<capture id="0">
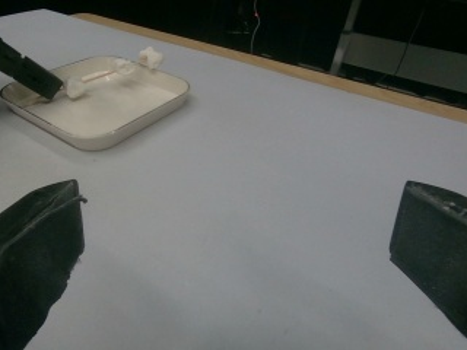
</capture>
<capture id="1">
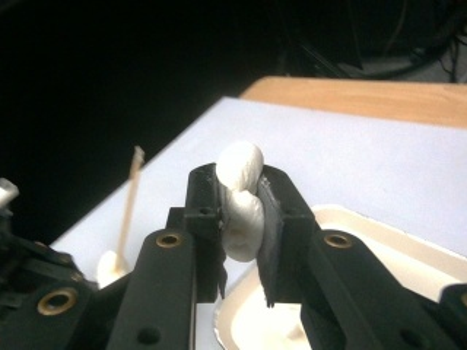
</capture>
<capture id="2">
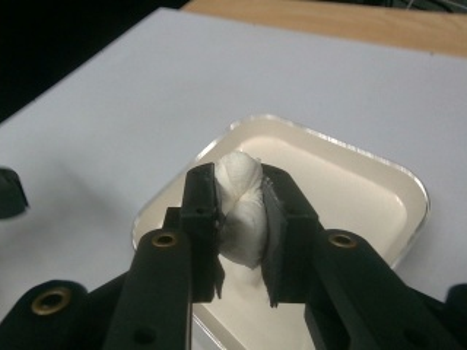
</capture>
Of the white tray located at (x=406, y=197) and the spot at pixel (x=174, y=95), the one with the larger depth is the spot at pixel (x=174, y=95).
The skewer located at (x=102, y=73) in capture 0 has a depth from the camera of 15.0 inches.
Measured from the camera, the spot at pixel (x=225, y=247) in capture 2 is 3.7 inches away.
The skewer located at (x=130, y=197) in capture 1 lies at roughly 17.2 inches from the camera.
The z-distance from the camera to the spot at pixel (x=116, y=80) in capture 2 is 15.6 inches.
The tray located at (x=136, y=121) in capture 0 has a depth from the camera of 10.8 inches.
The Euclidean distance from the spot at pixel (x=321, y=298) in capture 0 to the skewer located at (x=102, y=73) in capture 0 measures 13.8 inches.
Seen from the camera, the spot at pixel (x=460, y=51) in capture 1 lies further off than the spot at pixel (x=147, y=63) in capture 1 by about 17.8 inches.
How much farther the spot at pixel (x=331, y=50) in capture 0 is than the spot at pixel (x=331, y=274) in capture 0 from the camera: 57.9 inches.
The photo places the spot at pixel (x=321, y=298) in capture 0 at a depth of 7.2 inches.
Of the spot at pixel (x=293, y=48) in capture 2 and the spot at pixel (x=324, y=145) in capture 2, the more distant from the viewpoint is the spot at pixel (x=293, y=48) in capture 2.
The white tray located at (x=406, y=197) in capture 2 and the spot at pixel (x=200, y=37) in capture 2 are 12.7 inches apart.
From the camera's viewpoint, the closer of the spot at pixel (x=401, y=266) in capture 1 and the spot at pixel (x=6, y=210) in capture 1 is the spot at pixel (x=6, y=210) in capture 1.
